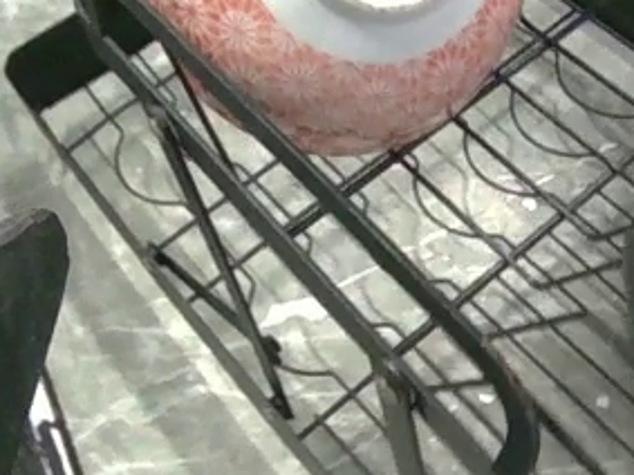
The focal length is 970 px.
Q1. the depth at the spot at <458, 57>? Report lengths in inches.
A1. 10.1 in

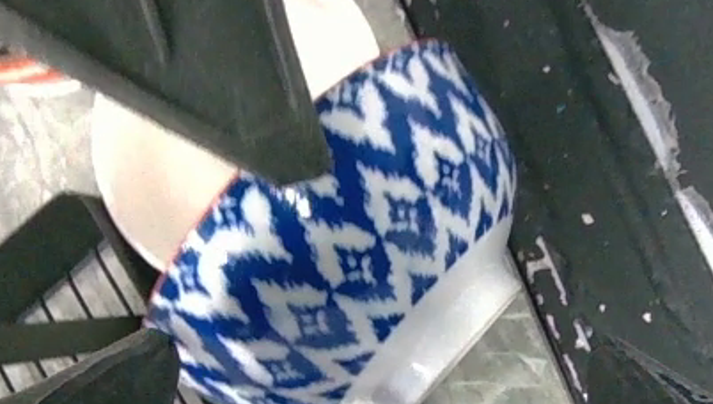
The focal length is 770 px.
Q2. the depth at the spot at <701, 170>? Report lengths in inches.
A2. 10.3 in

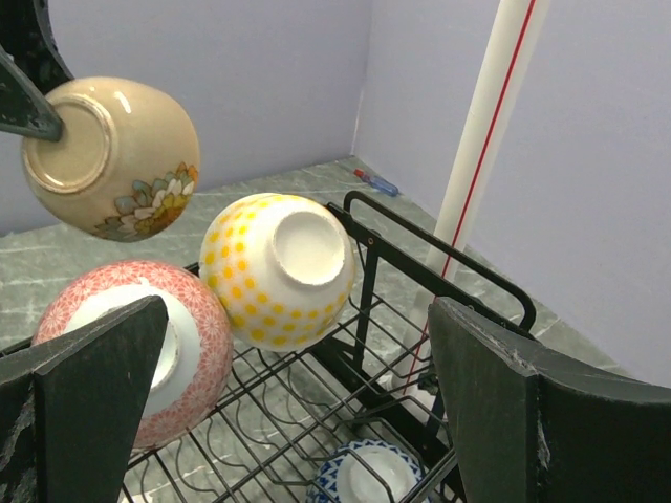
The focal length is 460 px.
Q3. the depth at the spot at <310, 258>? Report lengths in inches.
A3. 11.7 in

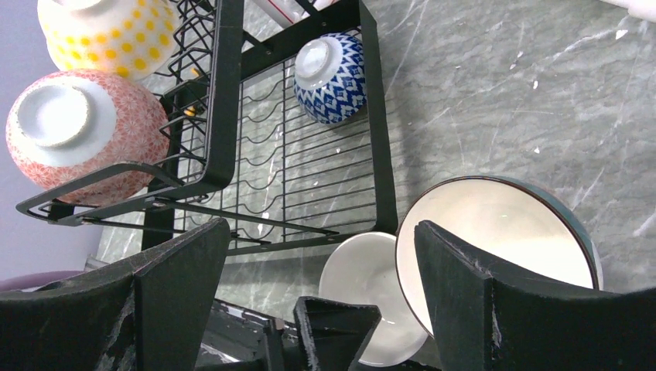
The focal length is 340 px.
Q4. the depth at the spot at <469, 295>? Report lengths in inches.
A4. 3.5 in

